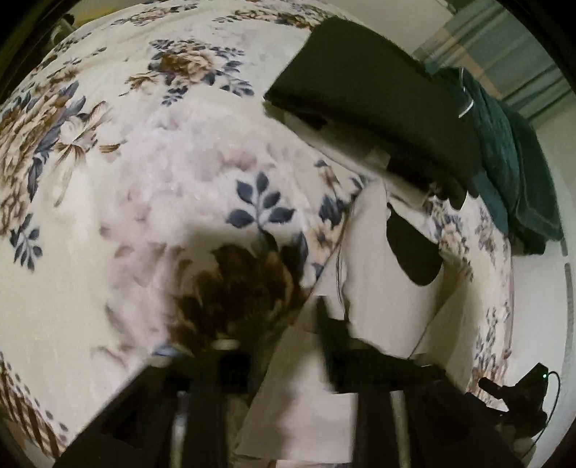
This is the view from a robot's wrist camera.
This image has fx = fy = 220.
Point to the black folded garment.
<367, 96>

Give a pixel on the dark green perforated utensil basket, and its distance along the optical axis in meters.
I can't tell, because I don't see any dark green perforated utensil basket.

Give a pixel on the floral blanket, and its distance along the optical axis in meters.
<142, 215>, 0.18 m

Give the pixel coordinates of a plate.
I can't see the plate here.

Judging from the image, how far is the spot at <302, 269> from the spot at <159, 89>? I need it in meters. Round it.
approximately 0.30 m

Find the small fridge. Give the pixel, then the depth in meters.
I can't tell, because I don't see any small fridge.

Find the beige garment. Give the pixel, then the depth in meters.
<382, 288>, 0.26 m

